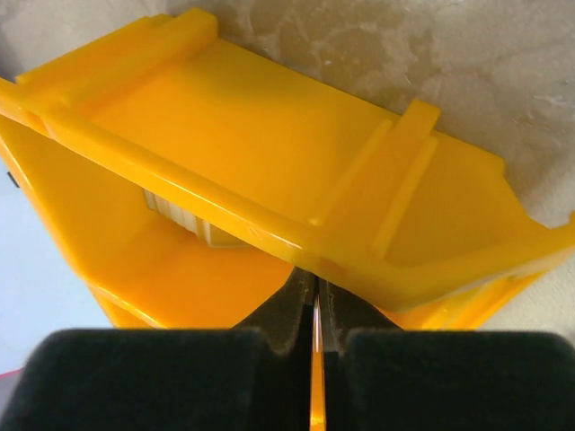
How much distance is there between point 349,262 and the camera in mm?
88

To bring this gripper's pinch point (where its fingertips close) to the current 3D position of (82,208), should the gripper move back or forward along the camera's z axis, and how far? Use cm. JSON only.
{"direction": "forward", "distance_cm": 2.2}

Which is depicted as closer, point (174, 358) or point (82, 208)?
point (174, 358)

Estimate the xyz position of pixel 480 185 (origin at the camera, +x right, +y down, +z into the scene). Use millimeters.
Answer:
(60, -9, 117)

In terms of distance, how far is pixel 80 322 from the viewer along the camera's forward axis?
43.9 centimetres

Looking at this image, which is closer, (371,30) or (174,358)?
(174,358)

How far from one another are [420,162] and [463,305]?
1.99 inches

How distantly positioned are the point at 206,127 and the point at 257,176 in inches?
0.98

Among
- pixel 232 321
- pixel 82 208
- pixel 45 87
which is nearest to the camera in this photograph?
pixel 45 87

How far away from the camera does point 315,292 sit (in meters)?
0.11

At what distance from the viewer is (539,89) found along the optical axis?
4.30 inches

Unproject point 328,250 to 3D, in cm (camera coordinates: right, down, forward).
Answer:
(0.9, 0.8, 8.8)

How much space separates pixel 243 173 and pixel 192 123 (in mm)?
26

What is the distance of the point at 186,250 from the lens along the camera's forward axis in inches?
8.34

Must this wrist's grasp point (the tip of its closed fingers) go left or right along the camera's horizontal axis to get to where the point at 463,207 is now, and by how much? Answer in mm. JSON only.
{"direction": "right", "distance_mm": 40}

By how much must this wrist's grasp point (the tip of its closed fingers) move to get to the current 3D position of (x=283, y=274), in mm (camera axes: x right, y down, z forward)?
(-14, 13, 59)

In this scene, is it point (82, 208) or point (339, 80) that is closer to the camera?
point (339, 80)

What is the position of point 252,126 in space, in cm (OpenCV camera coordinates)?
(-1.0, -2.8, 12.2)

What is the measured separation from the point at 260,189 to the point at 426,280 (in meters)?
0.05

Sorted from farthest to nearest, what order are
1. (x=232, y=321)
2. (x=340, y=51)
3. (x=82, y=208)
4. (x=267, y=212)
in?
(x=232, y=321) > (x=82, y=208) > (x=340, y=51) > (x=267, y=212)

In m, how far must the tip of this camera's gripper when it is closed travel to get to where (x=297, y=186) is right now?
0.05

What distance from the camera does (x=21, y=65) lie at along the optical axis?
9.99 inches

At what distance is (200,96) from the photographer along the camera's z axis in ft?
0.42

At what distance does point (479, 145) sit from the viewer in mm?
131

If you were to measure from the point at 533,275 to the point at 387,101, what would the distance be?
0.248ft

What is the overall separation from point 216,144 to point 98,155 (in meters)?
0.03

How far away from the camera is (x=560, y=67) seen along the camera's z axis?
0.10 metres
